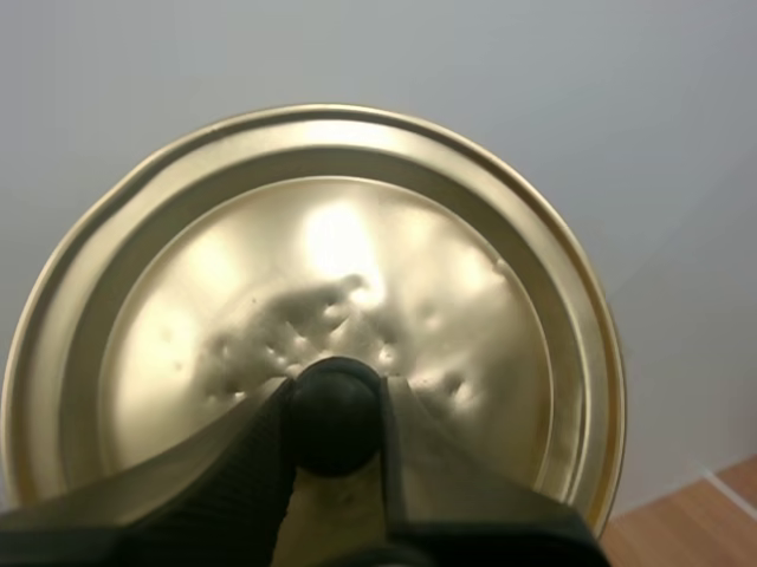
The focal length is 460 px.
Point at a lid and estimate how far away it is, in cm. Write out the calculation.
Position in the image: (285, 239)
Opposite edges: (31, 297), (612, 325)
Apparent span = sqrt((612 - 31)**2 + (325 - 297)**2) = 582 px
Real span ~ 17.1 cm
Depth = focal length * real span / apparent span = 460 * 17.1 / 582 = 13.5 cm
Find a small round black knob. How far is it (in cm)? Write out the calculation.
Position in the image: (332, 434)
Opposite edges: (332, 358), (332, 475)
Apparent span = 475 - 358 = 117 px
Real span ~ 3.1 cm
Depth = focal length * real span / apparent span = 460 * 3.1 / 117 = 12.2 cm
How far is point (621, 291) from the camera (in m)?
0.39
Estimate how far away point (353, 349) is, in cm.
14.3
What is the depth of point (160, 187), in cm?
13.9
